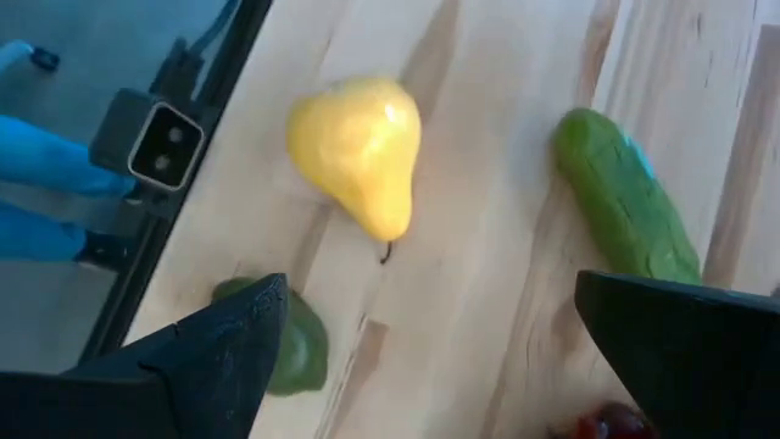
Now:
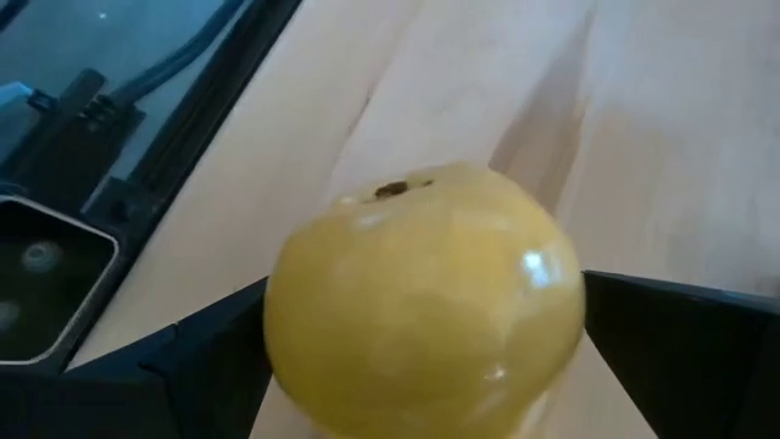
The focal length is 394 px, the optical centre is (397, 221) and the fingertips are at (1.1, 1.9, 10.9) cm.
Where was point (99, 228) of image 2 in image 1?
[195, 122]
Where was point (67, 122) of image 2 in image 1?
[174, 67]
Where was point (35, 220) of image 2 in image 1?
[172, 116]
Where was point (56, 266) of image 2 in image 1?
[180, 140]
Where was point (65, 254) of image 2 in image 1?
[183, 134]
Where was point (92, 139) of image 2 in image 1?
[184, 76]
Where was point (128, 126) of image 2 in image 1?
[198, 68]
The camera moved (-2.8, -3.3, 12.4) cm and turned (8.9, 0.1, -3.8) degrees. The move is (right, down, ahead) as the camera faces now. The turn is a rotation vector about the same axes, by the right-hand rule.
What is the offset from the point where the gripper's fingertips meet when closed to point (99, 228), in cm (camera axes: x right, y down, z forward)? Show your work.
Match in image 1: (195, 122)
Lens distortion: small
With the camera's turn undone = (195, 122) rotated by (-8.9, -0.1, 3.8) degrees = (205, 172)
Parallax in x = 205 - 99 = 106 px
Pixels from centre = 205 - 397 = -192 px
Depth = (focal length × move right - pixels from centre × move ahead) / parallax = (394 × (-2.8) - (-192) × 12.4) / 106 = (-1103.2 - (-2380.8)) / 106 = 1277.6 / 106 = 12.1 cm
Right of the camera = (x - centre x) × depth / focal length = (99 - 397) × 12.1 / 394 = -9.2 cm
Down from the camera = (y - centre y) × depth / focal length = (228 - 221) × 12.1 / 394 = 0.2 cm
Offset = (right, down, depth) - fingertips = (-9.2, 0.2, 12.1) - (1.1, 1.9, 10.9) = (-10.3, -1.7, 1.2) cm
Between the fingers? no
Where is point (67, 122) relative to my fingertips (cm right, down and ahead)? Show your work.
Match in image 1: (174, 67)
Lens distortion: small
With the camera's turn undone = (174, 67) rotated by (-8.9, -0.1, 3.8) degrees = (192, 120)
Parallax in x = 192 - 67 = 125 px
Pixels from centre = 192 - 397 = -205 px
Depth = (focal length × move right - pixels from centre × move ahead) / parallax = (394 × (-2.8) - (-205) × 12.4) / 125 = (-1103.2 - (-2542)) / 125 = 1438.8 / 125 = 11.5 cm
Right of the camera ≈ -9.8 cm
Down from the camera ≈ -2.9 cm
Offset = (right, down, depth) - fingertips = (-9.8, -2.9, 11.5) - (1.1, 1.9, 10.9) = (-10.9, -4.8, 0.6) cm
Between the fingers? no
